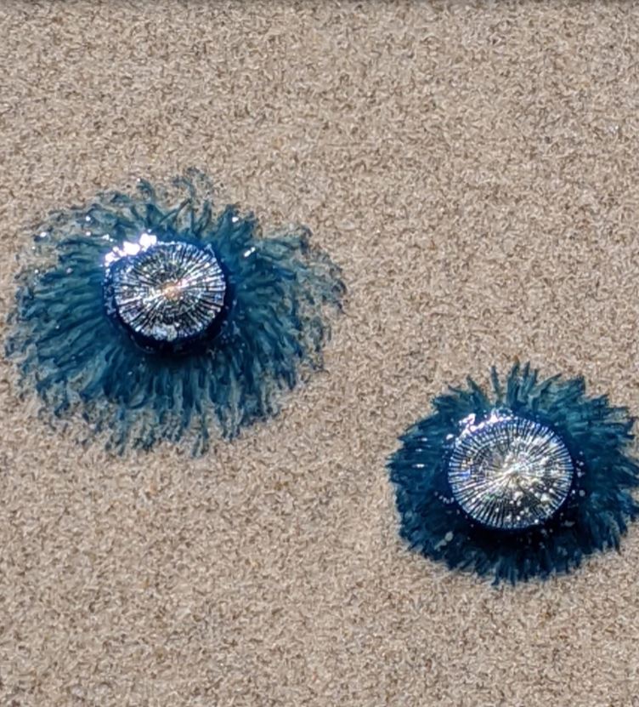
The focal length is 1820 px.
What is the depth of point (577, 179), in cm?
28.0
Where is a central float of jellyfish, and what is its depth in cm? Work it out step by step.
Position in the image: (509, 471)
Opposite edges: (452, 452), (568, 492)
Span in pixels = √((568 − 452)² + (492 − 452)²) = 123 px
Real span ≈ 1.8 cm
Distance from the camera = focal length × real span ÷ span in pixels = 1820 × 1.8 ÷ 123 = 26.6 cm
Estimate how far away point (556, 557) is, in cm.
27.2
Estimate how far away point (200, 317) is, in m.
0.267
